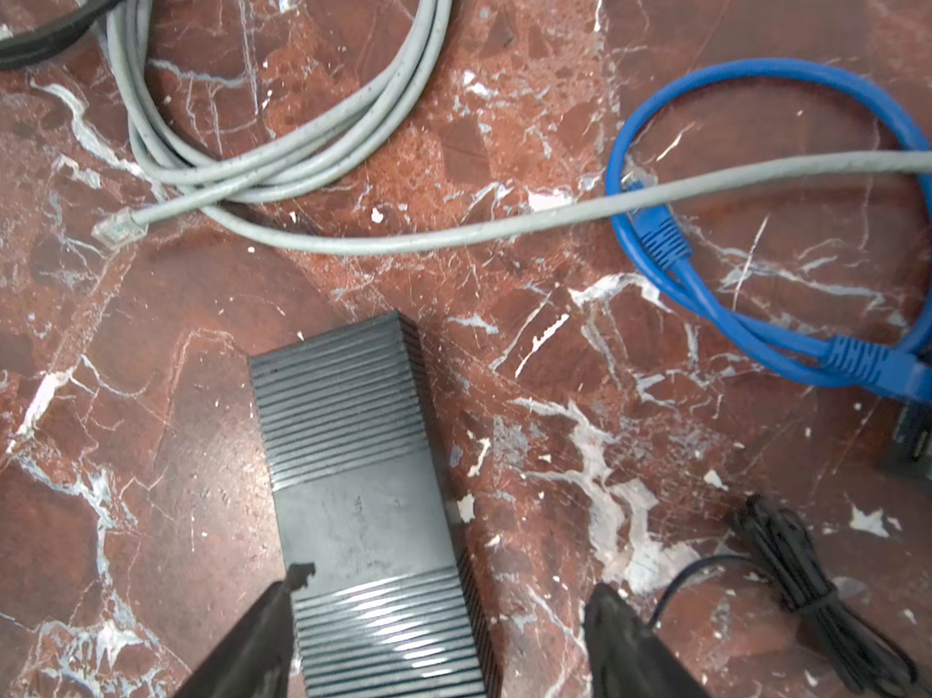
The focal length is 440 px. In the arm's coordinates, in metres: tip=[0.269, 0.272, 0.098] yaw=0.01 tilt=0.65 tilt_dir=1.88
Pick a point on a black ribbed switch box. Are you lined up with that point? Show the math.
Black ribbed switch box: pixel (400, 674)
Spot straight below the gripper: (477, 518)
Gap right in the image ≈ -0.024 m
Gap up in the image ≈ -0.044 m
Image right, in the arm's axes = (cos(yaw), sin(yaw)) = (cos(0.01), sin(0.01)) = (1.000, 0.010)
Image up, in the arm's axes = (-sin(yaw), cos(yaw)) = (-0.010, 1.000)
Move = gap right · image right + gap up · image up = -0.024 · (1.000, 0.010) + (-0.044) · (-0.010, 1.000) = (-0.024, -0.044) m
New position = tip + move = (0.269, 0.272) + (-0.024, -0.044) = (0.245, 0.228) m
Distance to move = √((-0.024)² + (-0.044)²) = 0.050 m
Lined up (within 0.02 m)? 0.050 ≥ 0.02, so no
